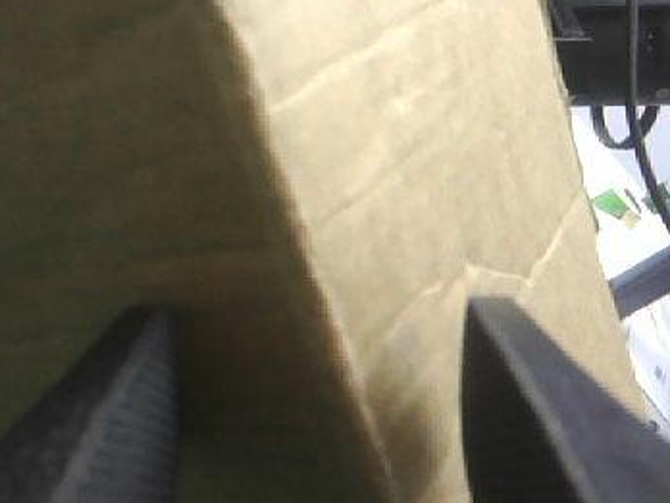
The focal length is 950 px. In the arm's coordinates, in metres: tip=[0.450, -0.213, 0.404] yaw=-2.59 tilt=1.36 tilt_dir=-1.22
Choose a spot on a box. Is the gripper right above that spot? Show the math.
Box: pixel (87, 49)
Going straight down, the gripper lands at: (320, 368)
Gap right in the picture ≈ -0.044 m
Gap up in the picture ≈ 0.016 m
Picture right, in the arm's axes = (cos(yaw), sin(yaw)) = (cos(-2.59), sin(-2.59)) = (-0.852, -0.524)
Picture up, in the arm's axes = (-sin(yaw), cos(yaw)) = (0.524, -0.852)
Move = gap right × picture right + gap up × picture up = -0.044 × (-0.852, -0.524) + 0.016 × (0.524, -0.852) = (0.046, 0.009) m
New position = tip + move = (0.450, -0.213) + (0.046, 0.009) = (0.496, -0.204) m
Distance to move = √(0.046² + 0.009²) = 0.047 m
Lined up (within 0.02 m)? 0.047 ≥ 0.02, so no
